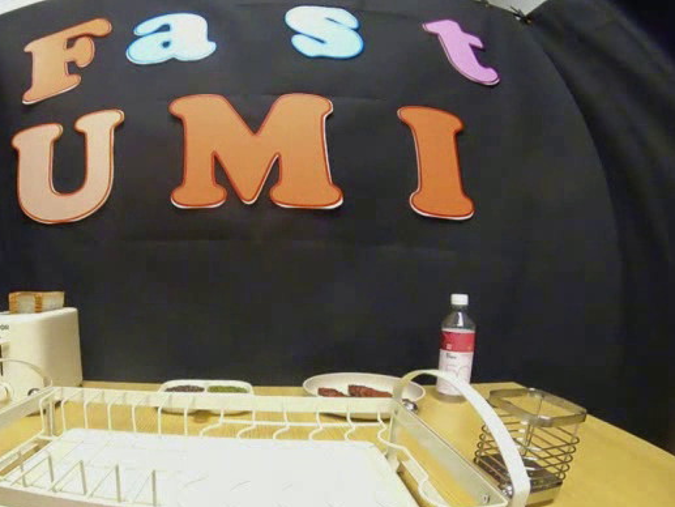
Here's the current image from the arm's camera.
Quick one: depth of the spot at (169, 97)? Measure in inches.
34.8 inches

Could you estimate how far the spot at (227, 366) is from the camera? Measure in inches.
31.8 inches

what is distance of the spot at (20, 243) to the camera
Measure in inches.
30.6 inches

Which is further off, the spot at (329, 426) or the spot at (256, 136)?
the spot at (256, 136)

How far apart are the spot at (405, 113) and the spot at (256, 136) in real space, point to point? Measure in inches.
14.1 inches

